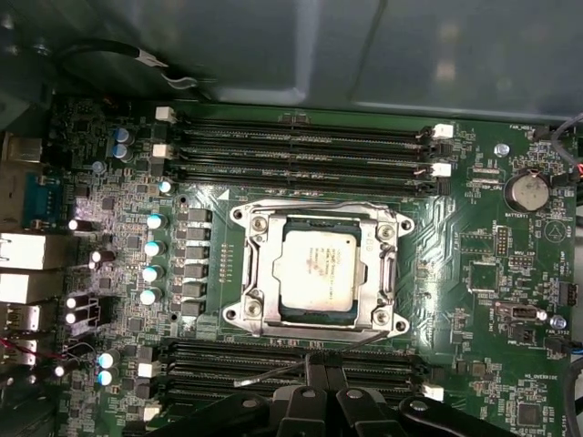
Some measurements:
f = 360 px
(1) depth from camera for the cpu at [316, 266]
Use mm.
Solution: 194 millimetres.
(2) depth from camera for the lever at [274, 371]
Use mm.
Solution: 191 millimetres.
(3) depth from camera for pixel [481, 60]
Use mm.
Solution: 146 millimetres.
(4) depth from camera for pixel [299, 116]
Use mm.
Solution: 205 millimetres.
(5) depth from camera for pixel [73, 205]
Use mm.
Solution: 204 millimetres.
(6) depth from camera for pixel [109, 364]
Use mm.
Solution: 193 millimetres.
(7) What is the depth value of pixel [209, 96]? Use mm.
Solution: 205 millimetres.
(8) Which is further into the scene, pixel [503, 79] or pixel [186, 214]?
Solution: Pixel [186, 214].
